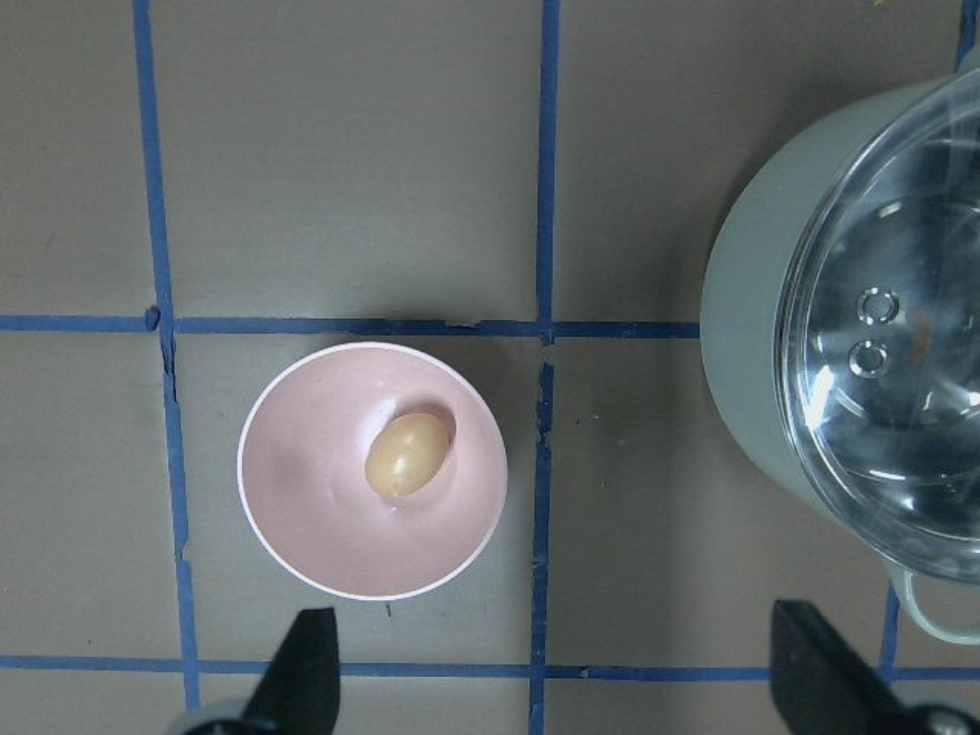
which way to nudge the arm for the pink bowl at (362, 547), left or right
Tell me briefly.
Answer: Should be left.
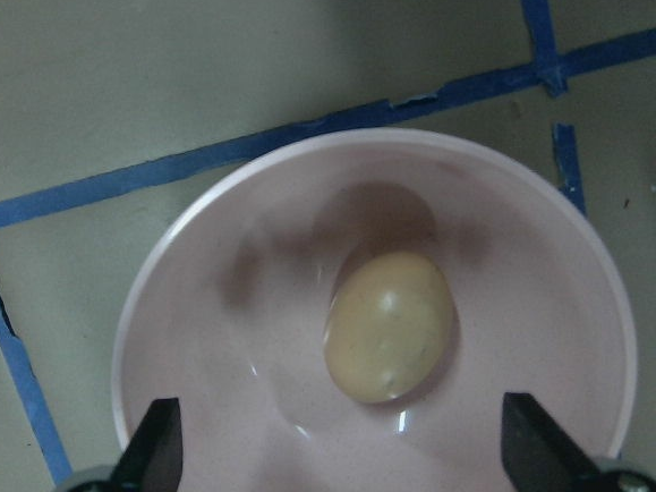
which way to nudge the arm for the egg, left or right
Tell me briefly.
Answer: Should be right.
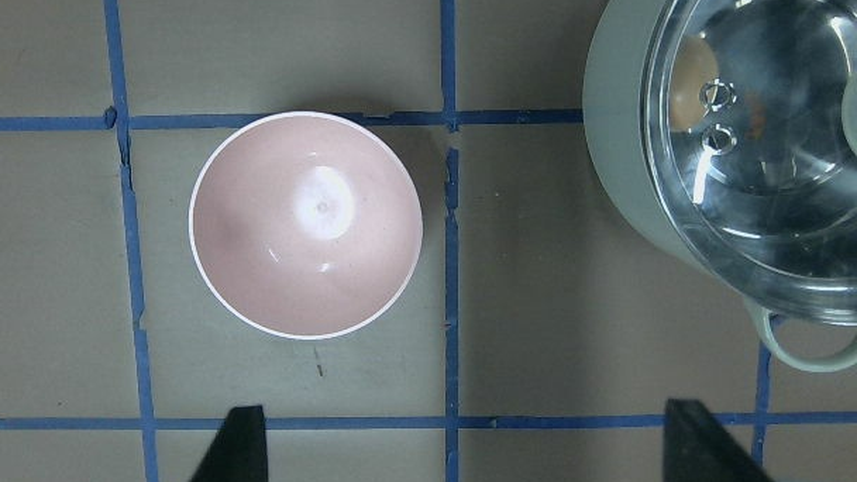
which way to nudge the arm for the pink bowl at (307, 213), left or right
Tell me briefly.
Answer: Should be left.
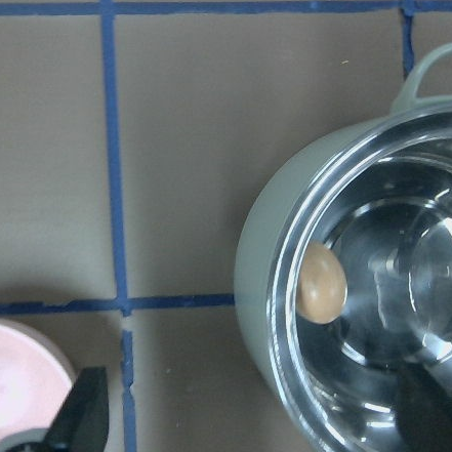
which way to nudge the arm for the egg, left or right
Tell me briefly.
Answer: Should be right.
